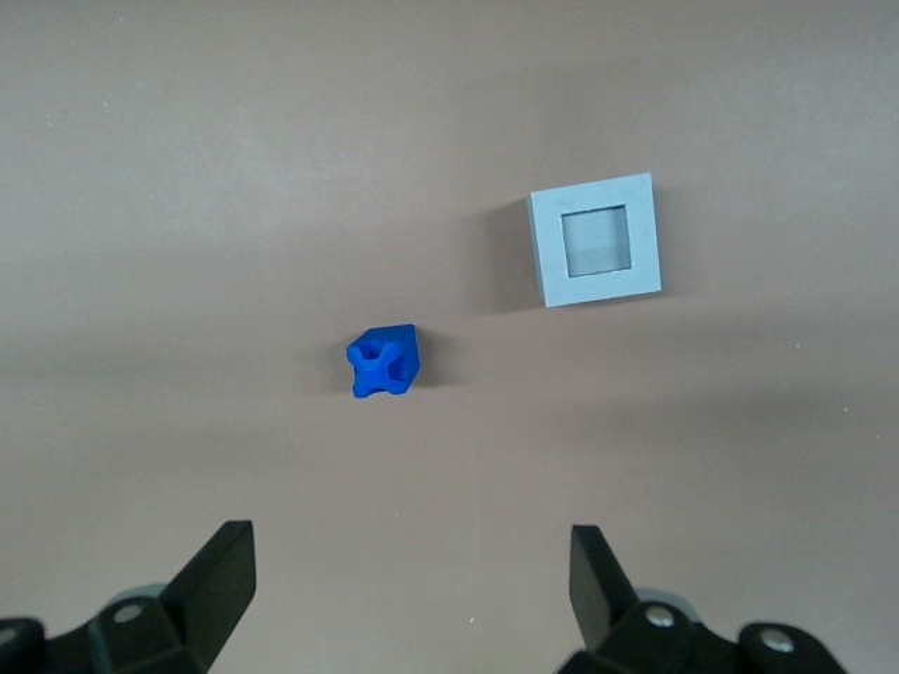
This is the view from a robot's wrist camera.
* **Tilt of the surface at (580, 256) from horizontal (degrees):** 4 degrees
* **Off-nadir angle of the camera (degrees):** 12 degrees
